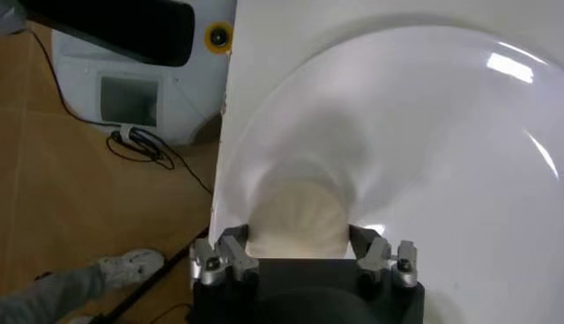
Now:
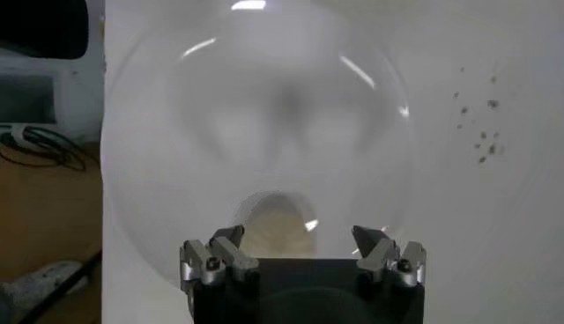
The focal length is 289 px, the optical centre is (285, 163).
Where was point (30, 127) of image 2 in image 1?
[135, 128]
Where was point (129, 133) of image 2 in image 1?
[244, 191]
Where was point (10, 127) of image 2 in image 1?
[119, 126]
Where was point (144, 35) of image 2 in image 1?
[270, 72]
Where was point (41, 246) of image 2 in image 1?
[131, 233]
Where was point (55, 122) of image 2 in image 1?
[155, 125]
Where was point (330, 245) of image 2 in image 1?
out of view
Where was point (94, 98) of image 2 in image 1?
[191, 104]
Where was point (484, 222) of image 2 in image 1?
out of view
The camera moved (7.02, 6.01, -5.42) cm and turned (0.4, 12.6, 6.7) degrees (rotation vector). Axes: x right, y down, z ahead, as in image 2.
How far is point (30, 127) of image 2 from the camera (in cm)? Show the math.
Same point in image 1: (135, 128)
Lens distortion: small
Without the rotation = (135, 128) rotated by (-0.4, -12.6, -6.7) degrees = (39, 149)
Parallax in y = 149 - 127 = 22 px
Pixels from centre = 149 - 163 = -14 px
Depth = (focal length · move down - pixels from centre · move ahead) / parallax = (289 · 6.01 - (-14) · (-5.42)) / 22 = (1736.89 - 75.88) / 22 = 1661.01 / 22 = 75.5 cm
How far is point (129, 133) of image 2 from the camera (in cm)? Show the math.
Same point in image 1: (244, 191)
Lens distortion: small
Without the rotation = (244, 191) rotated by (-0.4, -12.6, -6.7) degrees = (180, 203)
Parallax in y = 203 - 133 = 70 px
Pixels from centre = 203 - 163 = 40 px
Depth = (focal length · move down - pixels from centre · move ahead) / parallax = (289 · 6.01 - 40 · (-5.42)) / 70 = (1736.89 - (-216.8)) / 70 = 1953.69 / 70 = 27.9 cm
